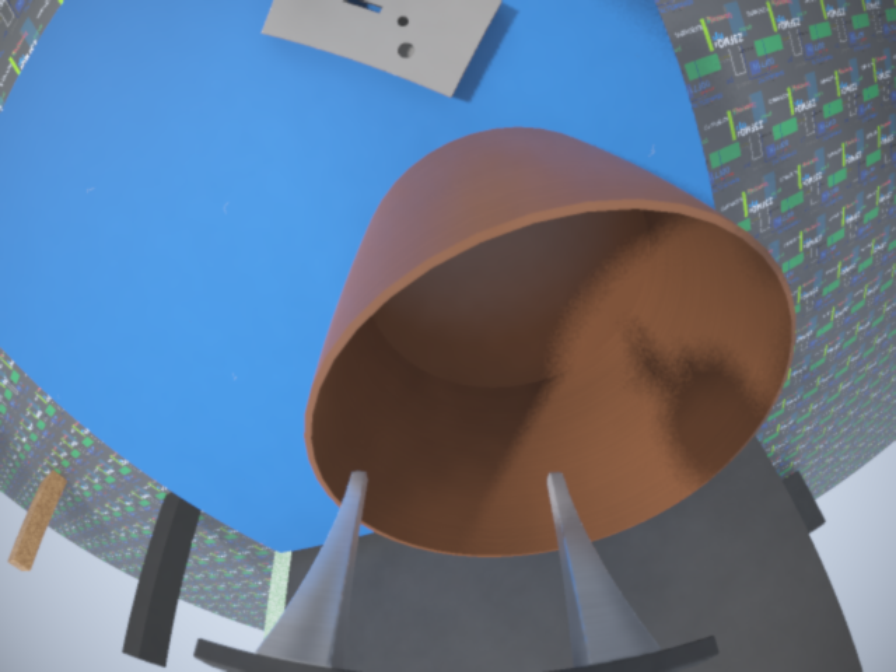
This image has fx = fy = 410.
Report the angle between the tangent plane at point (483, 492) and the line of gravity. Approximately 3 deg
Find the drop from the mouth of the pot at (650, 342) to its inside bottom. Approximately 152mm
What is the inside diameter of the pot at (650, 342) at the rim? Approximately 231mm
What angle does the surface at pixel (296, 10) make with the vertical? Approximately 90 deg
